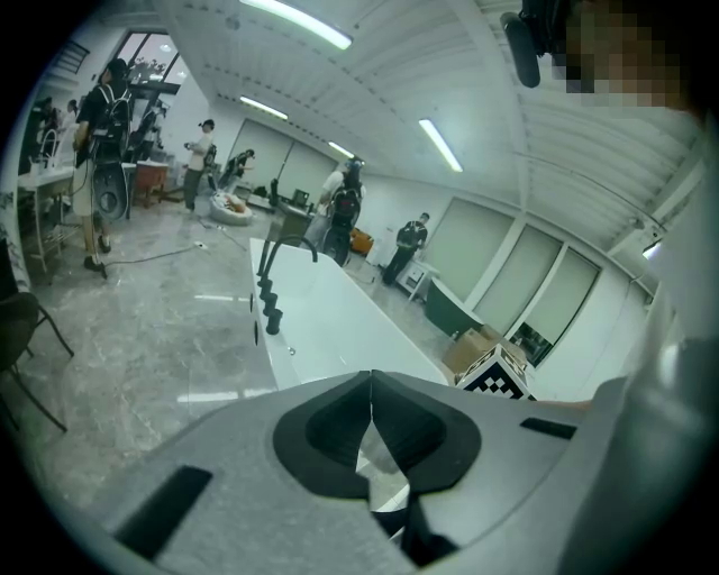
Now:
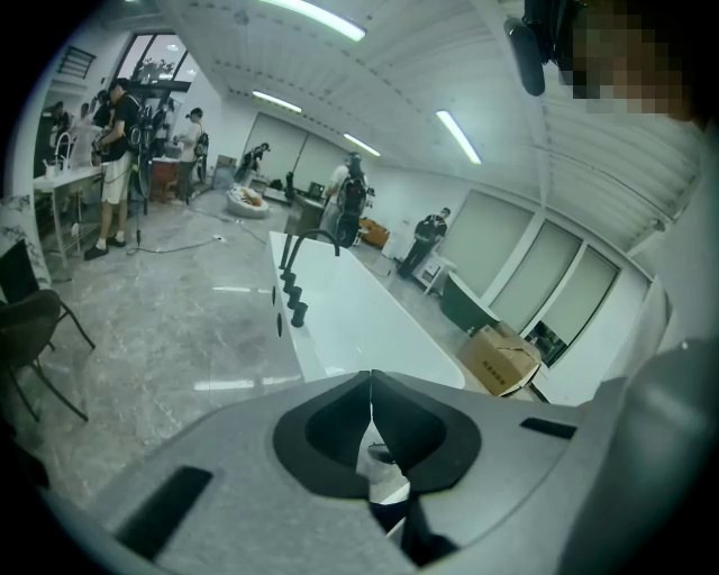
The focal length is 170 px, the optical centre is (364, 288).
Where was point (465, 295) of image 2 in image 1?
[449, 300]
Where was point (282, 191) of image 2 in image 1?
[266, 198]
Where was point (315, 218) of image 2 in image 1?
[300, 226]
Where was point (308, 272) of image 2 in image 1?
[287, 279]
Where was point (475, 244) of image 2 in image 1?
[458, 249]
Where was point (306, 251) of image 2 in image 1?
[283, 256]
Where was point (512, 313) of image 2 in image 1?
[496, 316]
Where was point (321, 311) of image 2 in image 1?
[300, 319]
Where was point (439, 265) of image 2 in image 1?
[423, 271]
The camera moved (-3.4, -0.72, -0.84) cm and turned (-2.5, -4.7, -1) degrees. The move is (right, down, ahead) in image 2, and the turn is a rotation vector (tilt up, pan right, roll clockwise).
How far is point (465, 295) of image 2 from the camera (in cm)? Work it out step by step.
Match in image 1: (449, 300)
Lens distortion: too large to triangulate
Estimated depth ≈ 261.7 cm
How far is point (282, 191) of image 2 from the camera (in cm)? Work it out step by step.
Match in image 1: (266, 198)
Lens distortion: too large to triangulate
Estimated depth ≈ 487.3 cm
